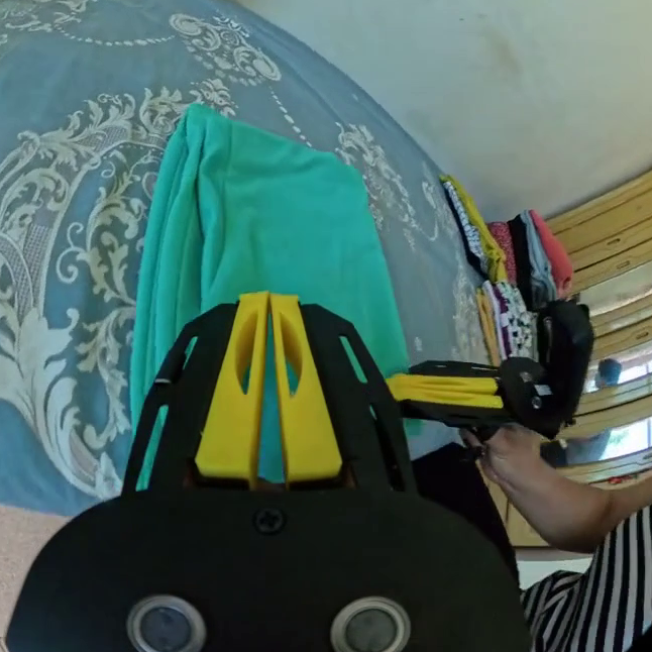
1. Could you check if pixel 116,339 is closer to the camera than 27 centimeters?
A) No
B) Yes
B
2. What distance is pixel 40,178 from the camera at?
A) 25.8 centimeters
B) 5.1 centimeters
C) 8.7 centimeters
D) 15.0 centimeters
D
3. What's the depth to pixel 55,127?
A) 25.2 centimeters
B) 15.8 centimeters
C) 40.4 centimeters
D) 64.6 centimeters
B
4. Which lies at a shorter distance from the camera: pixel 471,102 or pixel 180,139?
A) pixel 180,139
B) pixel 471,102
A
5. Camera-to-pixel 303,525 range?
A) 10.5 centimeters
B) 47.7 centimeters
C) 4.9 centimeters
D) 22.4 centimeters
C
